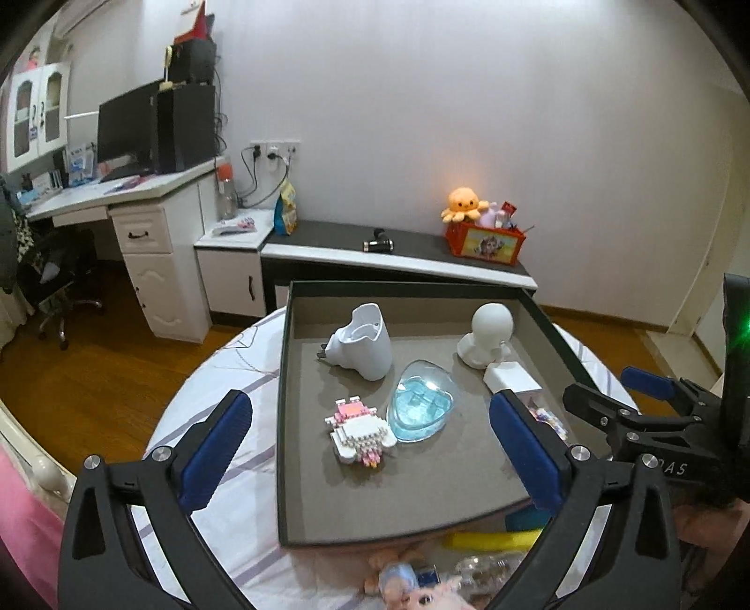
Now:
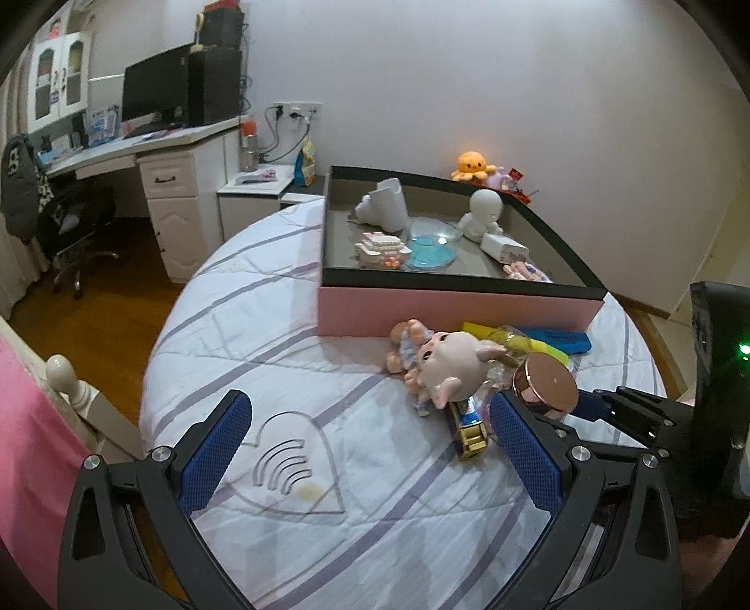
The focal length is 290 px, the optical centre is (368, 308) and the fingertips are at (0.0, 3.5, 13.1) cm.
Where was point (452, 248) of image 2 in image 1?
[448, 395]
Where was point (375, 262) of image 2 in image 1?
[350, 463]
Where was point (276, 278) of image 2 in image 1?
[235, 471]
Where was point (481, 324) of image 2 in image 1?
[474, 531]
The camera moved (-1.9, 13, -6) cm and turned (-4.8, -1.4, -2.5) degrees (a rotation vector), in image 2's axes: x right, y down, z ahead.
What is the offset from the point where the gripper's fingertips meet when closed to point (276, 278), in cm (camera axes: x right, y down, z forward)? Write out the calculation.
Same point in image 1: (235, 471)
Lens distortion: too large to triangulate
Estimated depth ~ 24.5 cm
Right of the camera ~ -8.0 cm
Down from the camera ~ -2.7 cm
Offset = (right, down, depth) - fingertips = (-8.0, -2.7, 24.5) - (0.0, 3.5, 13.1) = (-8.0, -6.2, 11.4) cm
Would the fingertips close on that exact spot? no
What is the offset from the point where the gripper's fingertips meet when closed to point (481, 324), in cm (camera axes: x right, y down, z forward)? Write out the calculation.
Same point in image 1: (474, 531)
Lens distortion: too large to triangulate
Estimated depth ~ 22.0 cm
Right of the camera ~ 9.1 cm
Down from the camera ~ 1.2 cm
Offset = (right, down, depth) - fingertips = (9.1, 1.2, 22.0) - (0.0, 3.5, 13.1) = (9.1, -2.3, 8.9) cm
Would the fingertips close on that exact spot? no
